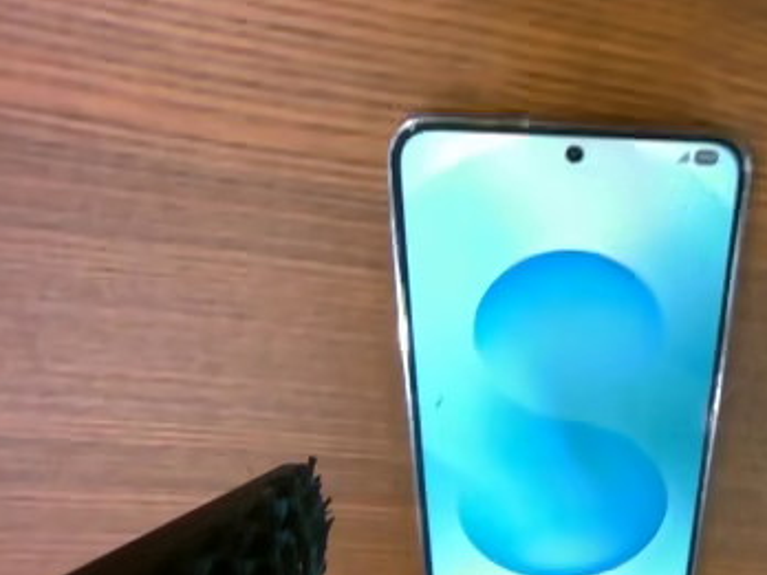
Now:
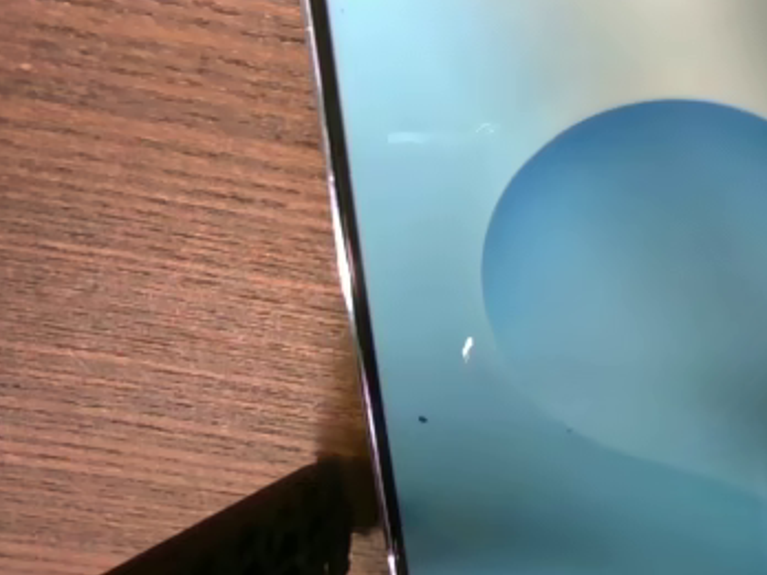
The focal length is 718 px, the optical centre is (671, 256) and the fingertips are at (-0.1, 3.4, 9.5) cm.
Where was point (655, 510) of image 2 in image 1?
[554, 446]
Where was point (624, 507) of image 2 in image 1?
[537, 446]
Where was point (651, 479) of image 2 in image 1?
[551, 429]
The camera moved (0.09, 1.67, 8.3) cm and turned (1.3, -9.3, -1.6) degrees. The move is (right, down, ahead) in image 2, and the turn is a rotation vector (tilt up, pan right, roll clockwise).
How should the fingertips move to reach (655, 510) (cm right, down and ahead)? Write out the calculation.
Same point in image 1: (554, 446)
Lens distortion: small
With the camera's turn undone = (554, 446) rotated by (-1.3, 9.3, 1.6) degrees = (666, 459)
Disparity in y = 459 - 510 = -51 px
Pixels from centre = 459 - 256 = 203 px
Depth = (focal length * move down - pixels from centre * move ahead) / disparity = (718 * 1.67 - 203 * 8.3) / (-51) = (1199.06 - 1684.9) / (-51) = -485.84 / (-51) = 9.5 cm
Right of the camera = (x - centre x) * depth / focal length = (655 - 671) * 9.5 / 718 = -0.2 cm
Down from the camera = (y - centre y) * depth / focal length = (510 - 256) * 9.5 / 718 = 3.4 cm
Offset = (right, down, depth) - fingertips = (-0.2, 3.4, 9.5) - (-0.1, 3.4, 9.5) = (-0.1, 0.0, 0.0) cm
Is that point where the fingertips would close? yes
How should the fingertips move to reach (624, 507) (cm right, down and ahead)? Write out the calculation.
Same point in image 1: (537, 446)
Lens distortion: small
With the camera's turn undone = (537, 446) rotated by (-1.3, 9.3, 1.6) degrees = (649, 458)
Disparity in y = 458 - 507 = -49 px
Pixels from centre = 458 - 256 = 202 px
Depth = (focal length * move down - pixels from centre * move ahead) / disparity = (718 * 1.67 - 202 * 8.3) / (-49) = (1199.06 - 1676.6) / (-49) = -477.54 / (-49) = 9.7 cm
Right of the camera = (x - centre x) * depth / focal length = (624 - 671) * 9.7 / 718 = -0.6 cm
Down from the camera = (y - centre y) * depth / focal length = (507 - 256) * 9.7 / 718 = 3.4 cm
Offset = (right, down, depth) - fingertips = (-0.6, 3.4, 9.7) - (-0.1, 3.4, 9.5) = (-0.5, 0.0, 0.2) cm
Is that point where the fingertips would close? yes
